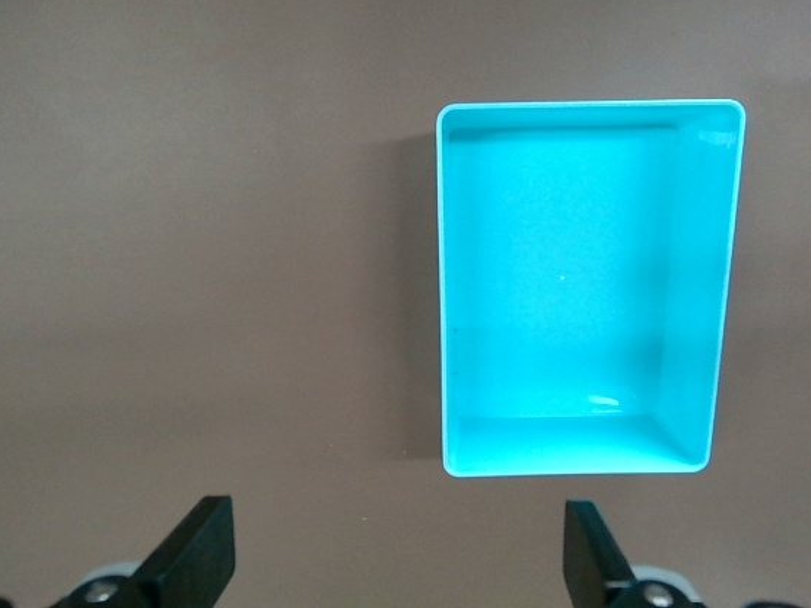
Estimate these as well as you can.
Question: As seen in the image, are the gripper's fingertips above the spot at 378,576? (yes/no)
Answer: yes

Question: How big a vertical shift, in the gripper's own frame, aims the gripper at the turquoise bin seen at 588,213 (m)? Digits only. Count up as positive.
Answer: +0.105

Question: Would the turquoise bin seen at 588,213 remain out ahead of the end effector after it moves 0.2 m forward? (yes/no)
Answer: yes

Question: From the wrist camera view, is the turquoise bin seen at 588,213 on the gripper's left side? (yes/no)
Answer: no

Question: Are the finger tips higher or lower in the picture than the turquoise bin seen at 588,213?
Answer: lower

